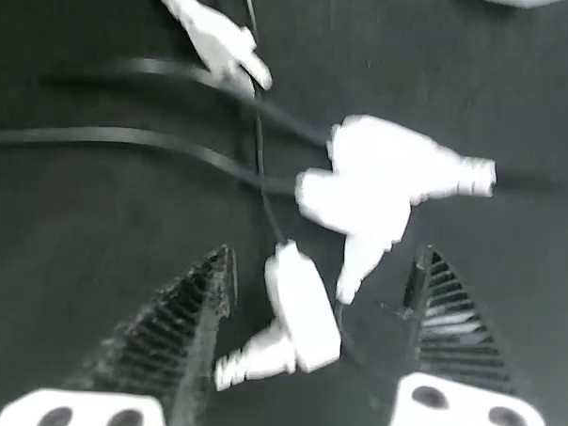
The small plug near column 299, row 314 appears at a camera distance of twenty-one centimetres.
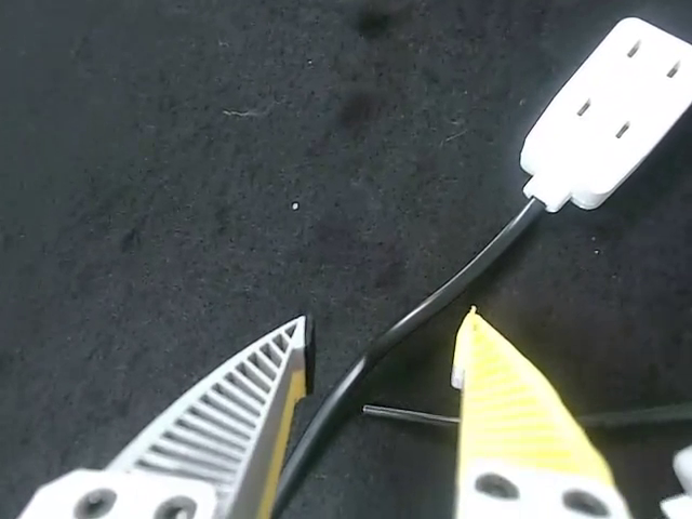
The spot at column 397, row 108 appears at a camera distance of eighteen centimetres.
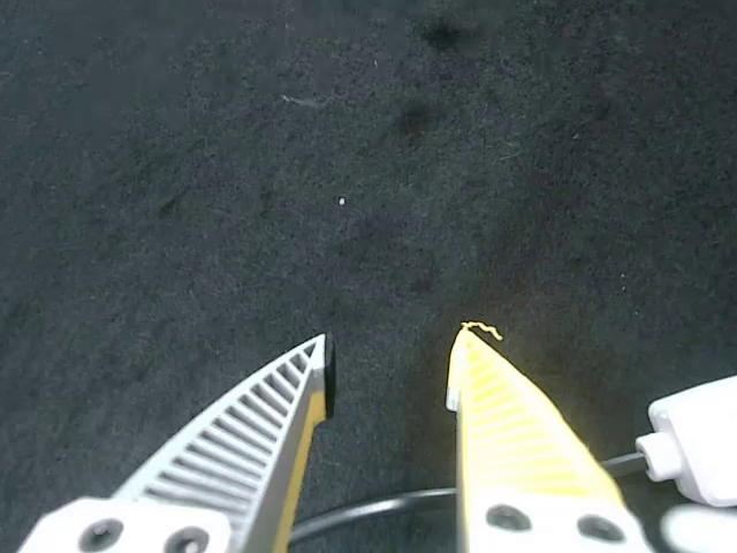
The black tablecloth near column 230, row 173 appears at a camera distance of twenty centimetres.
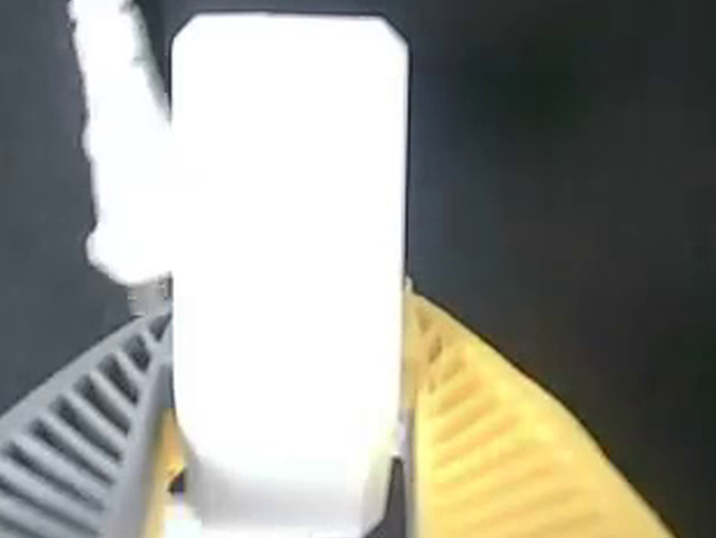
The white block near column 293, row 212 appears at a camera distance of ten centimetres.
